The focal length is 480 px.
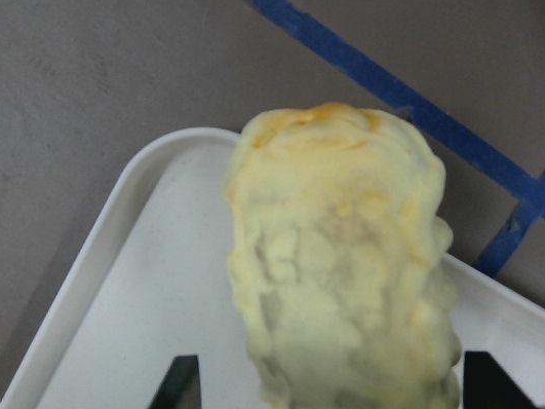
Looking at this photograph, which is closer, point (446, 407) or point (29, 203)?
point (446, 407)

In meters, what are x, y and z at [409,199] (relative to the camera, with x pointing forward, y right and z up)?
(0.123, 0.036, 0.001)

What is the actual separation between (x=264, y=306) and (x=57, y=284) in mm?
95

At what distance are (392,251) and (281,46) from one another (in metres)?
0.091

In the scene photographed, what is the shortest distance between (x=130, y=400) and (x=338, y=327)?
10.6 centimetres

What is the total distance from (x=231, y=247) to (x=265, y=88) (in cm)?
6.1

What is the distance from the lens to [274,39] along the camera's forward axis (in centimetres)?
17.4

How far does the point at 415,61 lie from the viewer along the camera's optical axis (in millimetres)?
173

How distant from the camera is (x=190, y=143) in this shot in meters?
0.174

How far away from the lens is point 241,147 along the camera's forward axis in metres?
0.144

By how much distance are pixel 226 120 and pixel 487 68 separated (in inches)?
3.87

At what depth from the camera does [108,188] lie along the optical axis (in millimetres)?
185

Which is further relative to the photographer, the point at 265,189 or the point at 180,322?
the point at 180,322

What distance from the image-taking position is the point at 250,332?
147mm

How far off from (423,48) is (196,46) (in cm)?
8.3

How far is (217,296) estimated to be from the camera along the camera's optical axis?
18.6 centimetres

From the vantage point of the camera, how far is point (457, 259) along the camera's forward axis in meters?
0.172

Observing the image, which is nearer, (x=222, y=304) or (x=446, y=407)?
(x=446, y=407)

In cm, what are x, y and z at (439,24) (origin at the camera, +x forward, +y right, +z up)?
(17.1, 6.1, 6.6)

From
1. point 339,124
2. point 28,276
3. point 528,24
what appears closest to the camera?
point 339,124

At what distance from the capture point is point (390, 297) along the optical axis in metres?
0.127

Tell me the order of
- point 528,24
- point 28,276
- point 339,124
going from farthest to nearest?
point 28,276
point 528,24
point 339,124

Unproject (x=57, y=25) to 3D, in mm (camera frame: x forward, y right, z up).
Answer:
(177, -79, 66)
